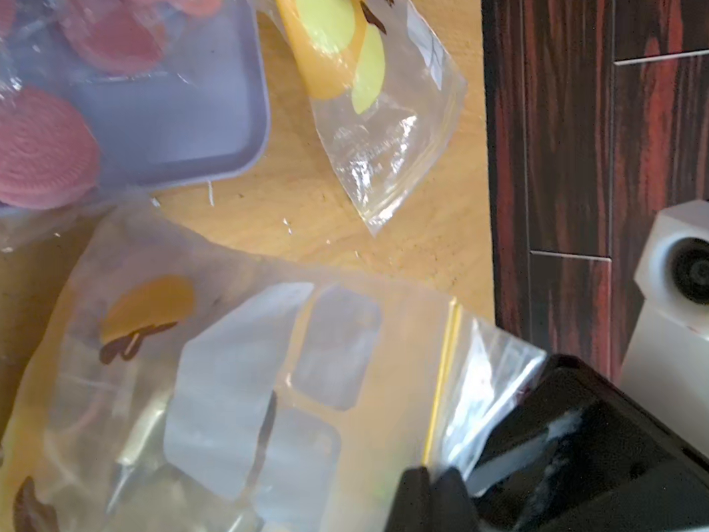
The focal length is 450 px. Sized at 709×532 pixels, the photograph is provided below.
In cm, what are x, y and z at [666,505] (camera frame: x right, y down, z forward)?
(8.5, 6.1, 11.4)

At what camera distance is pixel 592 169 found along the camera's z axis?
52.5cm

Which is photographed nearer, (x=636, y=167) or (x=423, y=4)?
(x=423, y=4)

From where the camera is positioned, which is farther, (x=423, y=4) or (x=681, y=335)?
(x=423, y=4)

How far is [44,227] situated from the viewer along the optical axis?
0.708 ft

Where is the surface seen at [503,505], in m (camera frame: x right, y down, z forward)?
(0.050, 0.073, 0.145)

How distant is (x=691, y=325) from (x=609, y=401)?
3.9 cm

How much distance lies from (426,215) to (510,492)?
33.4cm

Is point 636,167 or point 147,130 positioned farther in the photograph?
point 636,167

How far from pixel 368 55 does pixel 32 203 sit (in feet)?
0.587

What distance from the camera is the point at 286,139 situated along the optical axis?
30.9 cm

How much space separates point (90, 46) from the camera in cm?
20.5

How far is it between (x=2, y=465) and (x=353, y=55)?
9.05 inches

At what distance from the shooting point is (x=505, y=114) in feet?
1.885

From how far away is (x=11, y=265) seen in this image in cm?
21.1

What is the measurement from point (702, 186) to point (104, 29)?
1.843ft

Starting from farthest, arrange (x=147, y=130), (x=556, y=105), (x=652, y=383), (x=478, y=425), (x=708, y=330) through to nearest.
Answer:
(x=556, y=105) → (x=147, y=130) → (x=652, y=383) → (x=708, y=330) → (x=478, y=425)

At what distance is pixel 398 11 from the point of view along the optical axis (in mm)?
322

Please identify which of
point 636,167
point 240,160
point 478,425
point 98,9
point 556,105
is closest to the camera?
point 478,425

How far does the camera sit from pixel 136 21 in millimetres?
213

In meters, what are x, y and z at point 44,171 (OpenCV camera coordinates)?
(-0.120, -0.036, 0.197)

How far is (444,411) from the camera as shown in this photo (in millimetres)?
90

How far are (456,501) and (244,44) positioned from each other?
260 millimetres
